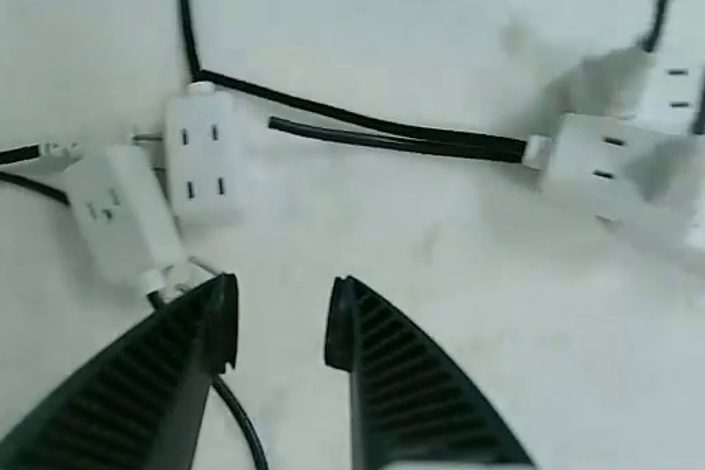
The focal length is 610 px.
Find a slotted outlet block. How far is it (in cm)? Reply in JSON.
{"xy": [206, 155], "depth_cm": 23.1}
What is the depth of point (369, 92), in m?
0.250
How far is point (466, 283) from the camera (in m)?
0.235
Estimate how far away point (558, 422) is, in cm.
22.4
